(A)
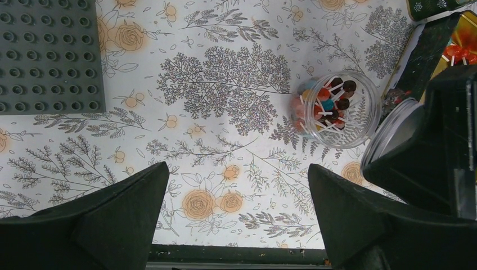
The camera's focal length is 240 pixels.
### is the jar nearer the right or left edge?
right

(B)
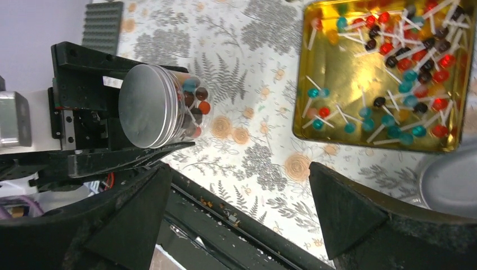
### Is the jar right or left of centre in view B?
left

